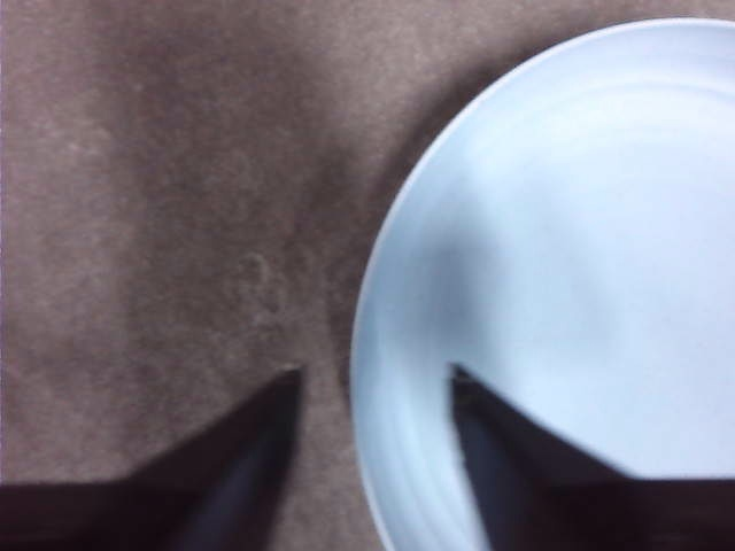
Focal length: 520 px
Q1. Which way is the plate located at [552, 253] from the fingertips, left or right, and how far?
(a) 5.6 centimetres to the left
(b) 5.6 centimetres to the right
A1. (b)

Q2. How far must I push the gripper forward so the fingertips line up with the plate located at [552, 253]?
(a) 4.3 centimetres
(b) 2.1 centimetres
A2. (a)

